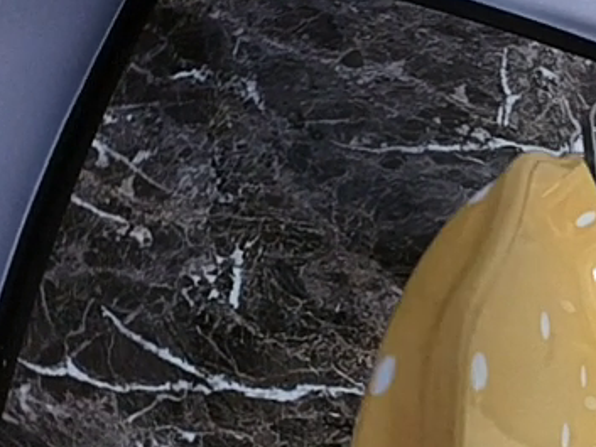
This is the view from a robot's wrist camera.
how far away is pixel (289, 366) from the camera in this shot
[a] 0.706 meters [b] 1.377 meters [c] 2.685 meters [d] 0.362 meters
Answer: d
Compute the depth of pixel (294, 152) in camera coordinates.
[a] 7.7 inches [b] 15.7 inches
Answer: b
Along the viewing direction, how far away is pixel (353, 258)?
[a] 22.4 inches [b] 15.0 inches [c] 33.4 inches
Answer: b
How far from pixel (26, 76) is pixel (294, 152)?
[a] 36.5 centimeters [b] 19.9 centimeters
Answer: b
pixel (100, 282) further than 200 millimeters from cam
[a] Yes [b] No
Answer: a
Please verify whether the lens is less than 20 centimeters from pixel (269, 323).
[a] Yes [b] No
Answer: b
